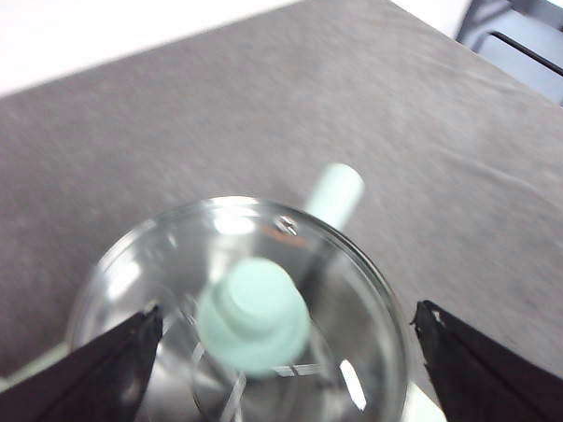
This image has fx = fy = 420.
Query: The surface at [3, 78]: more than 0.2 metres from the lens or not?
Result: yes
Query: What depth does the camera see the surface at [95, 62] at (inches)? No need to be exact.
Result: approximately 21 inches
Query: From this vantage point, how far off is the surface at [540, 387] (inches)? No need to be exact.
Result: approximately 3 inches
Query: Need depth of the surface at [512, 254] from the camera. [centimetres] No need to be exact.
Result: approximately 45 centimetres
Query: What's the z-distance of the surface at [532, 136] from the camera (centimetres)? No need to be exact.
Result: approximately 59 centimetres
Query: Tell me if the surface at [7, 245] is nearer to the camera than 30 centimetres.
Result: no
